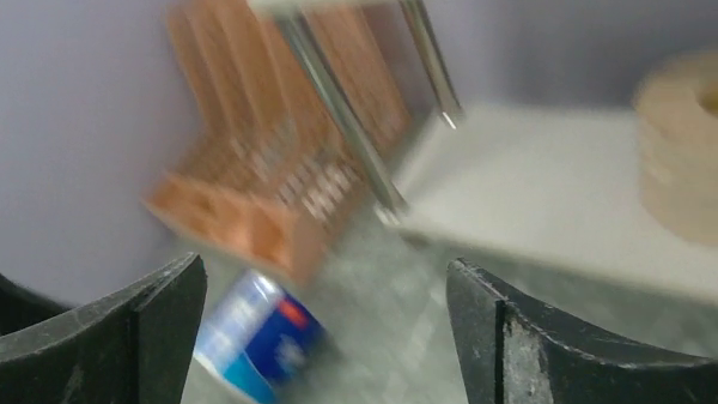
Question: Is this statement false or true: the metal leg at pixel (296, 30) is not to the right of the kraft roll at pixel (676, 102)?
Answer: true

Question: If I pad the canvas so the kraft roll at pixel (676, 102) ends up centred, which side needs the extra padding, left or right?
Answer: right

